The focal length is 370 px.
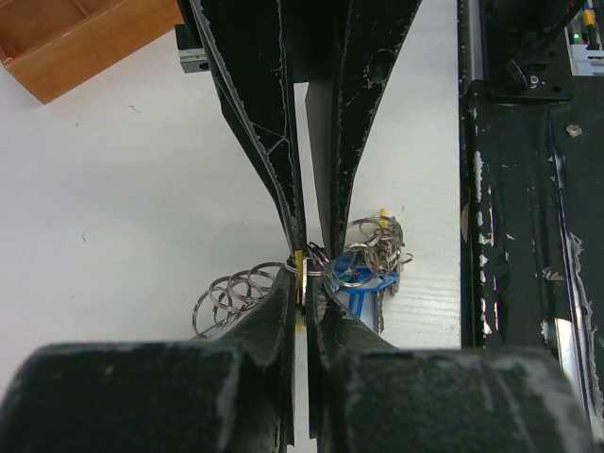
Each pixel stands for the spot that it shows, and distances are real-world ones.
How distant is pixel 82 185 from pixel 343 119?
304 mm

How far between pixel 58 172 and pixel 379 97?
33.9cm

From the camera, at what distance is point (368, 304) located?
0.869ft

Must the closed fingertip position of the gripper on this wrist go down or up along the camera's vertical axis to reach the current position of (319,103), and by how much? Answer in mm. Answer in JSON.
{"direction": "up", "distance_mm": 63}

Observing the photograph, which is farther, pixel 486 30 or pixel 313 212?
pixel 486 30

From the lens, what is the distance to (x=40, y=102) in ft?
1.226

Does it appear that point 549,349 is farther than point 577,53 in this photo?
No

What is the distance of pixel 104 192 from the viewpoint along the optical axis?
0.324 meters

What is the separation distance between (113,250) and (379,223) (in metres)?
0.216

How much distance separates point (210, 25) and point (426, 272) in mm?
231

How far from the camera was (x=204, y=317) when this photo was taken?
0.896ft

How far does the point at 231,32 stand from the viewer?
0.288ft

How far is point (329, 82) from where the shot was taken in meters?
0.112

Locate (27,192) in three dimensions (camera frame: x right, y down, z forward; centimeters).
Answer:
(-25.5, -3.1, 33.2)

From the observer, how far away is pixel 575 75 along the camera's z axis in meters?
0.323

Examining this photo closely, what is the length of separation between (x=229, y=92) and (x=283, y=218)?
0.049m

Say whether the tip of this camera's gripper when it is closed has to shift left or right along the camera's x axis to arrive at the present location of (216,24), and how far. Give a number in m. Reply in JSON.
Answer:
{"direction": "left", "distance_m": 0.019}

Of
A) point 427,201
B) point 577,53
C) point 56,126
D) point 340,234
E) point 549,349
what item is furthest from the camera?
point 56,126

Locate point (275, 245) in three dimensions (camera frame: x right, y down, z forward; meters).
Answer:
(-0.026, 0.016, 0.290)

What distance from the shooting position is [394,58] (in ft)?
0.334

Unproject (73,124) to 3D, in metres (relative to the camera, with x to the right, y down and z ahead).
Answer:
(-0.231, -0.100, 0.359)

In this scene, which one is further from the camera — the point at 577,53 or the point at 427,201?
the point at 577,53

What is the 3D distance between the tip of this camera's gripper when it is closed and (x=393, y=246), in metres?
0.127

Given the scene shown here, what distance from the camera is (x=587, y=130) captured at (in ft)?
0.977

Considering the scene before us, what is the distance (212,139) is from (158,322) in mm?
165

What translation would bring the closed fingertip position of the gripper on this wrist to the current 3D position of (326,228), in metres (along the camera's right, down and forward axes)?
(0.010, -0.018, 0.000)

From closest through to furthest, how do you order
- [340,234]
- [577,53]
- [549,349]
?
[340,234] → [549,349] → [577,53]
